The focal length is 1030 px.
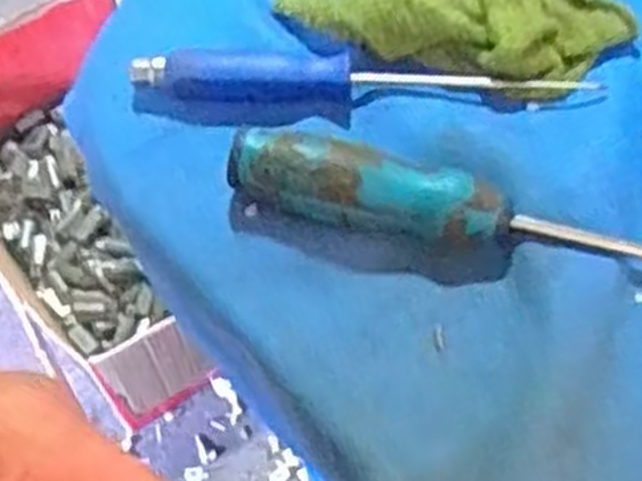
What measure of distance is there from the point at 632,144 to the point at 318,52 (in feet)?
0.44

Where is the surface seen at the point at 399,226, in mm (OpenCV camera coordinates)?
(30, -5, 390)

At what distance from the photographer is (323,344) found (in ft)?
1.25

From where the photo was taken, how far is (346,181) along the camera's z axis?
0.39 m

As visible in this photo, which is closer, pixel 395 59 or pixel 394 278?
pixel 394 278

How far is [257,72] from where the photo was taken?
16.81 inches

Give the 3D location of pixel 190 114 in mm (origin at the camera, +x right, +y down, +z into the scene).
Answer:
(-54, -52, 432)

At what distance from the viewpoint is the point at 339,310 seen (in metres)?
0.39

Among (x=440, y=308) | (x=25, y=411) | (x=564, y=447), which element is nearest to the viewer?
(x=25, y=411)

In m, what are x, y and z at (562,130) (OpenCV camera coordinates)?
(0.098, -0.044, 0.425)

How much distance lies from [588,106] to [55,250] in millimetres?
739

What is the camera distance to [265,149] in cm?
38.7

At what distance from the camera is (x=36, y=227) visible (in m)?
1.07

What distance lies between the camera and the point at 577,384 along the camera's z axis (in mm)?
362

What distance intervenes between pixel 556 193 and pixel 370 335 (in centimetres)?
9.4

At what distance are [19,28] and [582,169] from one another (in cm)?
79.7

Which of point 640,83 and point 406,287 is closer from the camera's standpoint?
point 406,287

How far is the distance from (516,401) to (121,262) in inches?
28.92

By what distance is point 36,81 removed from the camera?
3.694 feet

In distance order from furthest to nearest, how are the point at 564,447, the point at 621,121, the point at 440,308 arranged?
the point at 621,121 > the point at 440,308 > the point at 564,447

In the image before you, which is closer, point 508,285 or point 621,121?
point 508,285

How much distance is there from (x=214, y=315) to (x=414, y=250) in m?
0.08

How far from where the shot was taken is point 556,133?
1.390 feet
